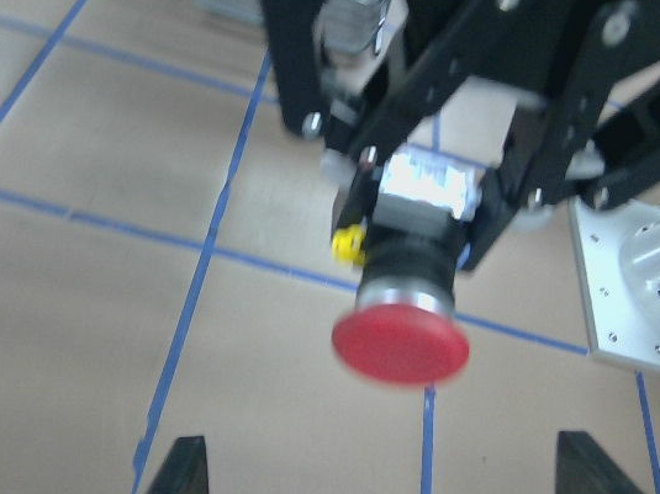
Can you tell how far point 121,297 is from the camera in centimeters? Round it.
52 centimetres

what is distance of point 585,57 to the camera
Answer in centimeters. Round it.
13 centimetres

Could you estimate how far point 536,72 is from the camera in centimeters? Round it.
14 centimetres

